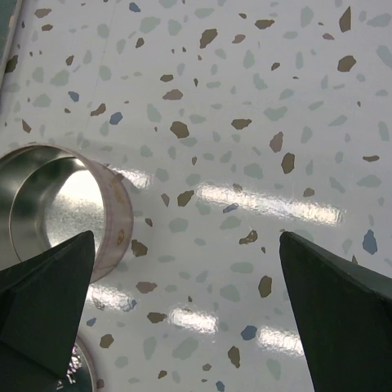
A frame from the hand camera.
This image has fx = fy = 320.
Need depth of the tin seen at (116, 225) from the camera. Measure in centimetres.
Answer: 28.5 cm.
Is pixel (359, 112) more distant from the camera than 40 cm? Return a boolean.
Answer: False
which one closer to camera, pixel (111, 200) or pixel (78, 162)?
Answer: Pixel (111, 200).
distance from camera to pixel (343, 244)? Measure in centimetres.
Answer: 29.5 cm.
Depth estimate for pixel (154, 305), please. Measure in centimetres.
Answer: 31.2 cm.
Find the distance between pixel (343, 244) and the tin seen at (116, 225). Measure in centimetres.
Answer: 20.7 cm.
